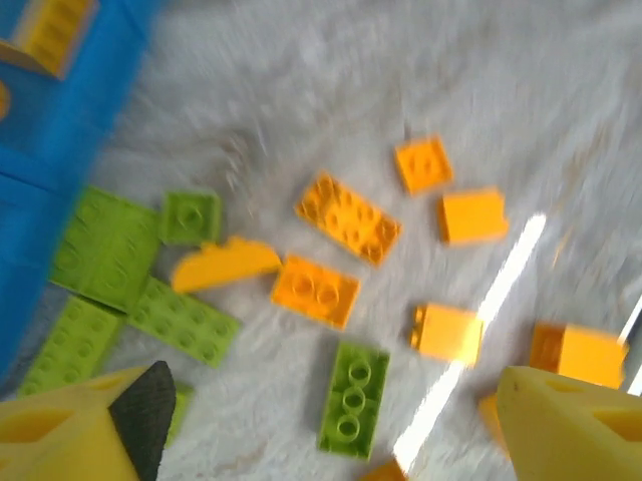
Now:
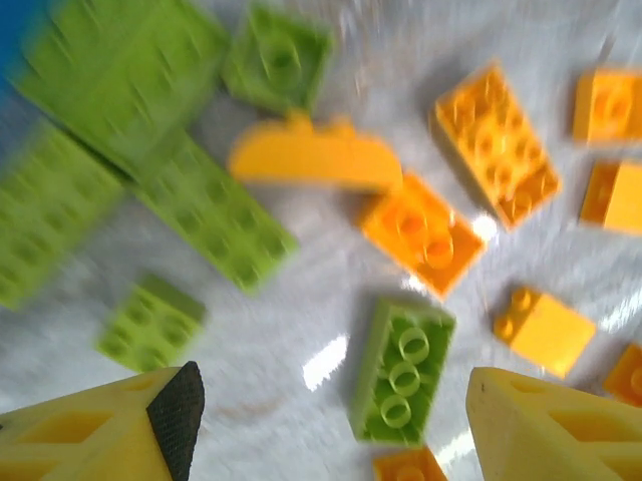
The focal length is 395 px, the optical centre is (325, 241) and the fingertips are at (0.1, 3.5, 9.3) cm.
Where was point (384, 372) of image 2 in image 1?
[337, 398]
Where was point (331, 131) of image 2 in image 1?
[228, 246]
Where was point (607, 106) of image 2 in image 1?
[417, 167]
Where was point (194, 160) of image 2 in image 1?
[157, 290]
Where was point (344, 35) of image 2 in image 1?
[232, 186]
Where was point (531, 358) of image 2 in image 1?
[441, 356]
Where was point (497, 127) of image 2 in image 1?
[337, 208]
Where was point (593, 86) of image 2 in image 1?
[399, 160]
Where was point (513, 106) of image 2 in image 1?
[343, 192]
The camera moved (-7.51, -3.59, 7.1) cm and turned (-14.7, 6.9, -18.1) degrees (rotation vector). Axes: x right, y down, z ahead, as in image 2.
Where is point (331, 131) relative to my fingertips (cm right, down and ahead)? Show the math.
In image 1: (228, 246)
Lens distortion: small
Corrected for the turn = (228, 246) rotated by (14.7, -6.9, 18.1) degrees = (191, 101)
Parallax in x = 191 − 331 = -140 px
Pixels from centre = 191 − 325 = -134 px
Depth = (focal length × move right − pixels from centre × move ahead) / parallax = (395 × (-7.51) − (-134) × 7.1) / (-140) = (-2966.45 − (-951.4)) / (-140) = -2015.05 / (-140) = 14.4 cm
Right of the camera = (x − centre x) × depth / focal length = (331 − 325) × 14.4 / 395 = 0.2 cm
Down from the camera = (y − centre y) × depth / focal length = (131 − 241) × 14.4 / 395 = -4.0 cm
Offset = (right, down, depth) − fingertips = (0.2, -4.0, 14.4) − (0.1, 3.5, 9.3) = (0.1, -7.5, 5.1) cm
Is that point where the fingertips would close? no
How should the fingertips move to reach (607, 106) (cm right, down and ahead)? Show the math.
In image 1: (417, 167)
Lens distortion: small
Corrected for the turn = (417, 167) rotated by (14.7, -6.9, 18.1) degrees = (409, 87)
Parallax in x = 409 − 607 = -198 px
Pixels from centre = 409 − 325 = 84 px
Depth = (focal length × move right − pixels from centre × move ahead) / parallax = (395 × (-7.51) − 84 × 7.1) / (-198) = (-2966.45 − 596.4) / (-198) = -3562.85 / (-198) = 18.0 cm
Right of the camera ≈ 13.0 cm
Down from the camera ≈ -6.2 cm
Offset = (right, down, depth) − fingertips = (13.0, -6.2, 18.0) − (0.1, 3.5, 9.3) = (12.9, -9.7, 8.7) cm
Is that point where the fingertips would close? no
